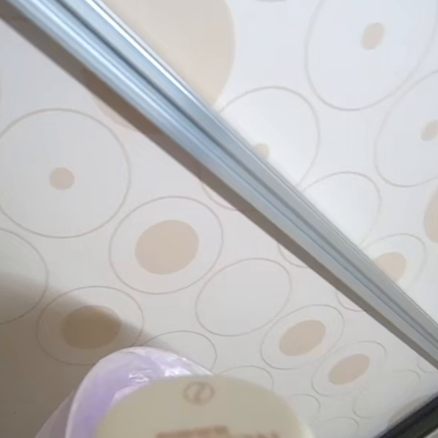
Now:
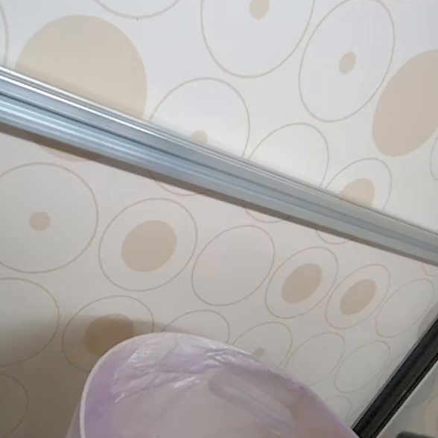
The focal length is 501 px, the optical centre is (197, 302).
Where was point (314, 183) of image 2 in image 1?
[353, 241]
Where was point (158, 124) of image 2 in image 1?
[226, 120]
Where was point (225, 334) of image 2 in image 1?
[209, 364]
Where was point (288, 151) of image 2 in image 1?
[341, 199]
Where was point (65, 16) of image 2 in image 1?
out of view
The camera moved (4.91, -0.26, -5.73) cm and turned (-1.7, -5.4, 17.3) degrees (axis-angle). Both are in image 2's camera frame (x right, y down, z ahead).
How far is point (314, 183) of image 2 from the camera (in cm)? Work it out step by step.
In image 1: (353, 241)
Lens distortion: small, but non-square pixels can throw off triangulation
Depth: about 54.4 cm
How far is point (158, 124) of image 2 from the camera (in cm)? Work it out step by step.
In image 1: (226, 120)
Lens distortion: small, but non-square pixels can throw off triangulation
Depth: about 43.3 cm
